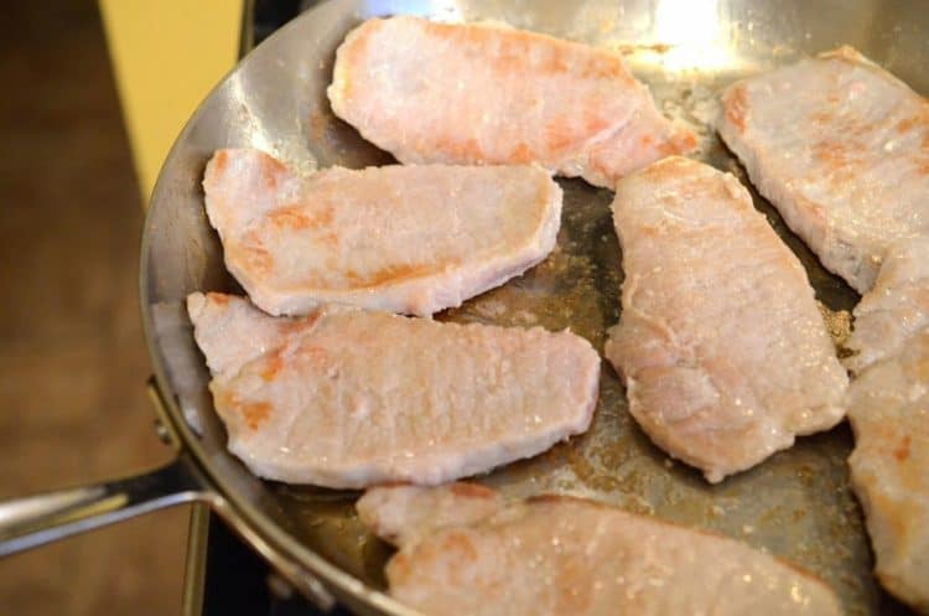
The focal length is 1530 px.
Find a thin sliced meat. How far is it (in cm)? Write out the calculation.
Location: (388, 391)
Edges: (213, 383), (592, 405)
Size in the image = sqrt((592 - 213)**2 + (405 - 383)**2) = 380 px
True size ~ 11.5 cm
Distance from the camera = focal length * true size / size in the image = 1530 * 11.5 / 380 = 46.3 cm
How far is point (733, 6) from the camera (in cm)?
59.6
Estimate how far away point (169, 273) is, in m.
0.482
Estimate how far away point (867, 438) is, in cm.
45.6
